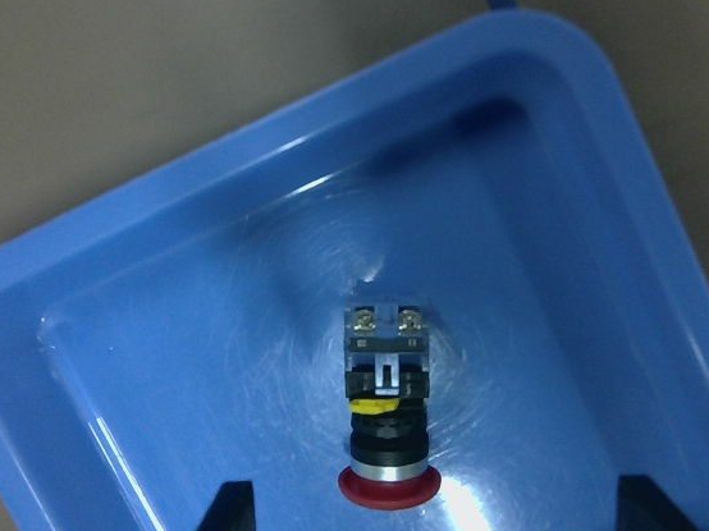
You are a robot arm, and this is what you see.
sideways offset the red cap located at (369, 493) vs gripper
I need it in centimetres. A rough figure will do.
Probably 2 cm left.
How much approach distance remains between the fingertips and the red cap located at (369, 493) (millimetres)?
That'd be 48 mm.
